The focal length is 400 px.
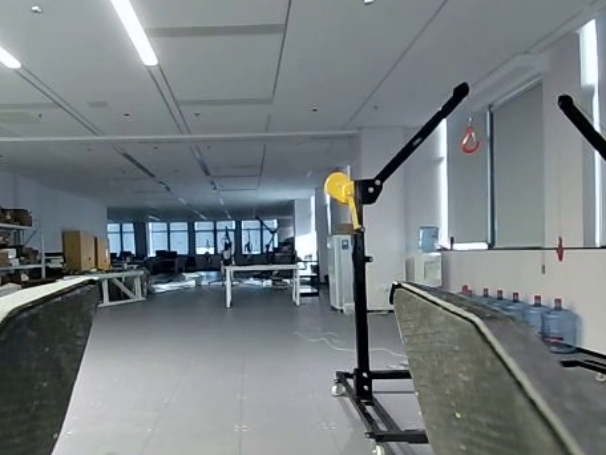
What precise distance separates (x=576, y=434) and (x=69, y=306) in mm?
82

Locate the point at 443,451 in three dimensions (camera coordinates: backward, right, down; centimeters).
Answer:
(-7.7, 2.6, 4.2)

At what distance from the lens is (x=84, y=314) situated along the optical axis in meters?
0.081

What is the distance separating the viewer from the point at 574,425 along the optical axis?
0.051m

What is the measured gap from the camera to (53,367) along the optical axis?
0.223ft

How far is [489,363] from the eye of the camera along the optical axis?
2.46 inches

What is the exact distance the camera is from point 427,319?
81 millimetres

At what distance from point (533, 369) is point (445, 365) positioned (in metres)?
0.018

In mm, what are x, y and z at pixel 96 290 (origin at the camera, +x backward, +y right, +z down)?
(-87, -47, 14)

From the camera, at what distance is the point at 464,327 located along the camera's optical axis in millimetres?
69

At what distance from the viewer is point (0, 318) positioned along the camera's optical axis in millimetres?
56

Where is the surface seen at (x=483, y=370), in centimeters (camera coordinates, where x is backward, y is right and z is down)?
(-6.4, 2.7, 2.2)

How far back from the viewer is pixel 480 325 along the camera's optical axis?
66 millimetres

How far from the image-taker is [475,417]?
0.217 ft
